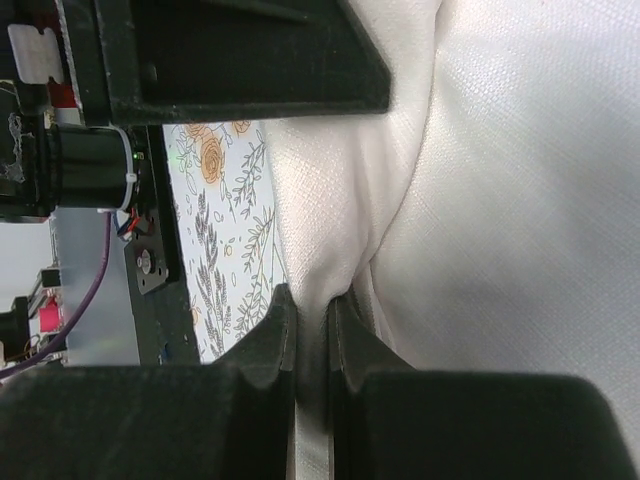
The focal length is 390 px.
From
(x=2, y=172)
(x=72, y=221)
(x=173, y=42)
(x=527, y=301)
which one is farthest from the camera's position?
(x=72, y=221)

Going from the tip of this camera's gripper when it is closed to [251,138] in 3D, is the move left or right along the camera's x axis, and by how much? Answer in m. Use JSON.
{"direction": "left", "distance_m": 0.034}

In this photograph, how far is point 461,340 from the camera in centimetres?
12.1

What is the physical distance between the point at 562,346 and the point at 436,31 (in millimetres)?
99

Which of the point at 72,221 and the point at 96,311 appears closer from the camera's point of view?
the point at 96,311

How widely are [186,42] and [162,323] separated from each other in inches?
10.54

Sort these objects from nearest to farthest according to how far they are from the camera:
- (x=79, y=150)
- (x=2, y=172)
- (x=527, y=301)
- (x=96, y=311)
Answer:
(x=527, y=301), (x=2, y=172), (x=79, y=150), (x=96, y=311)

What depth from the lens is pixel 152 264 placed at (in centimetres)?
29.7

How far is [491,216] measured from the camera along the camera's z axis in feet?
0.367

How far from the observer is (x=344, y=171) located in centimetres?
12.2

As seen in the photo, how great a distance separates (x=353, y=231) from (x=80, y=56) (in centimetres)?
8.3

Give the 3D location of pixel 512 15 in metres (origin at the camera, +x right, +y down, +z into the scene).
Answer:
(0.052, -0.062, 0.105)

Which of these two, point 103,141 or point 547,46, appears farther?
point 103,141

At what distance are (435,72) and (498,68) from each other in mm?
20

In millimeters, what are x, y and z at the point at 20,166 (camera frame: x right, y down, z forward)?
(-188, -49, 243)

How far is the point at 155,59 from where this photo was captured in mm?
79

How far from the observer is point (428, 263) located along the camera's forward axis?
0.420ft

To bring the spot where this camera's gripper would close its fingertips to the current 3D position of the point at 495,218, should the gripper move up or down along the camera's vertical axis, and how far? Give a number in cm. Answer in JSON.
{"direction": "up", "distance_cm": 2.6}

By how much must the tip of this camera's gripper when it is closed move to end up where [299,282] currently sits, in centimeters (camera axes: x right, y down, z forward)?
(-0.5, -0.7, -2.8)

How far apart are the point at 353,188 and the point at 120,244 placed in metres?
0.329

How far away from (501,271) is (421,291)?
1.09 inches

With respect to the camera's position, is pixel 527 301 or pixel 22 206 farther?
pixel 22 206

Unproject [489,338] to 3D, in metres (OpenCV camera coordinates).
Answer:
(0.049, 0.027, 0.114)

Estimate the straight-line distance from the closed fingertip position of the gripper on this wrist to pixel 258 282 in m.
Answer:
0.061

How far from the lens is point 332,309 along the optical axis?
11.6 centimetres

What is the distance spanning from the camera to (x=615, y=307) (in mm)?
91

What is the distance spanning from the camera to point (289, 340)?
0.093 m
